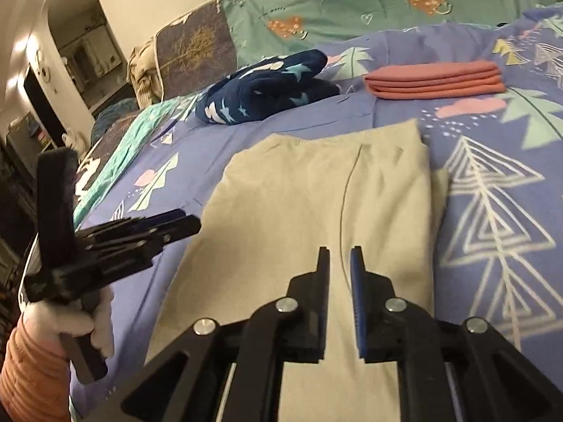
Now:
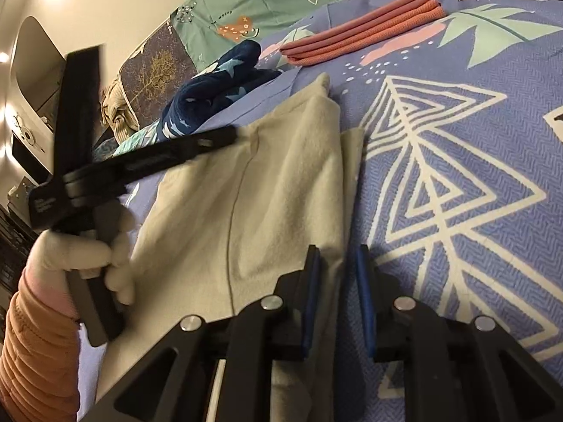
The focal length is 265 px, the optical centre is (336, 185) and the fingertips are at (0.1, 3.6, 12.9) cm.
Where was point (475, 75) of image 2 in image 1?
[526, 156]
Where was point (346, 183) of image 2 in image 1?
[434, 207]
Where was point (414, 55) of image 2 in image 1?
[482, 124]
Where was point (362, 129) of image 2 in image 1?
[446, 172]
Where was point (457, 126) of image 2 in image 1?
[512, 190]
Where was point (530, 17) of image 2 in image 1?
out of view
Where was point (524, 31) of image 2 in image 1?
[562, 130]
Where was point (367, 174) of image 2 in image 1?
[451, 205]
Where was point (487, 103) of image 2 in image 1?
[532, 179]
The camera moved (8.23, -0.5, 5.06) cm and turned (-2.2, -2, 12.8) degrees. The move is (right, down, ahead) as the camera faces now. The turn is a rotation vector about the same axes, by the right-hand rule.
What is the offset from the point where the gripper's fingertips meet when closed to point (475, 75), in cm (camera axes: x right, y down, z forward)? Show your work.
Same point in image 1: (526, 156)
Lens distortion: too large to triangulate
Estimated depth ≈ 13.4 cm
Right of the camera ≈ 8.4 cm
Down from the camera ≈ -6.6 cm
From the fingertips = (right, down, depth) - fingertips = (8.4, -6.6, 13.4) - (0.1, 3.6, 12.9) = (8.3, -10.2, 0.5) cm
Between the fingers? no
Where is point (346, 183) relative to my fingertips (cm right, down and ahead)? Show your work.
Same point in image 1: (434, 207)
Lens distortion: too large to triangulate
Estimated depth ≈ 14.0 cm
Right of the camera = (x - centre x) × depth / focal length = (346 - 336) × 14.0 / 265 = 0.5 cm
Down from the camera = (y - centre y) × depth / focal length = (183 - 185) × 14.0 / 265 = -0.1 cm
From the fingertips = (right, down, depth) - fingertips = (0.5, -0.1, 14.0) - (0.1, 3.6, 12.9) = (0.4, -3.7, 1.1) cm
Between the fingers? no
